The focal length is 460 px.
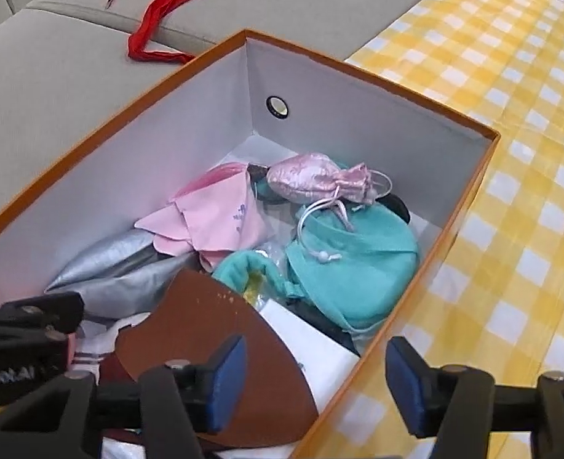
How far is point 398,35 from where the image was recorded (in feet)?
1.757

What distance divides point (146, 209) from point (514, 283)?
0.296 meters

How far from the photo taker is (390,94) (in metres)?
0.301

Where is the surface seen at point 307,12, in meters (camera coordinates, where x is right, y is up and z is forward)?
(0.029, 0.288, 0.566)

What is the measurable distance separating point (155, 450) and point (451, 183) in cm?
29.8

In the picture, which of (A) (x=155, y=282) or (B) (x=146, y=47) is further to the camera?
(B) (x=146, y=47)

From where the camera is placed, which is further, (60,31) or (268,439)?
(60,31)

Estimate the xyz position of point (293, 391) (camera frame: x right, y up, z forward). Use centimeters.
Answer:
(0.5, -8.9, 24.3)

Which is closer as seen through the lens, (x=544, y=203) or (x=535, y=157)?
(x=544, y=203)

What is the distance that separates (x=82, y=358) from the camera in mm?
282

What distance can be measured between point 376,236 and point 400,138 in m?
0.075

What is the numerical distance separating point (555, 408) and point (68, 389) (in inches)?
3.69

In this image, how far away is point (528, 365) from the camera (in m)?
0.287

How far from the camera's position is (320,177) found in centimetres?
31.7

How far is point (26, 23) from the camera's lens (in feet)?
2.000

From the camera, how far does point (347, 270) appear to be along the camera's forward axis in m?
0.303

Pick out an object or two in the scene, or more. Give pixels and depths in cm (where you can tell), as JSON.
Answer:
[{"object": "shiny pink drawstring pouch", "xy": [313, 183], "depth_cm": 31.6}, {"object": "orange box", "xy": [454, 215]}, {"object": "teal drawstring bag", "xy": [356, 266], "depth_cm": 30.5}, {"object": "white card", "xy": [318, 365], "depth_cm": 26.2}, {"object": "round metal eyelet", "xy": [276, 106], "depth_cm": 38.6}, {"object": "brown pouch", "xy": [226, 333]}]

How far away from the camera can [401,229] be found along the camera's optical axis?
0.322 meters
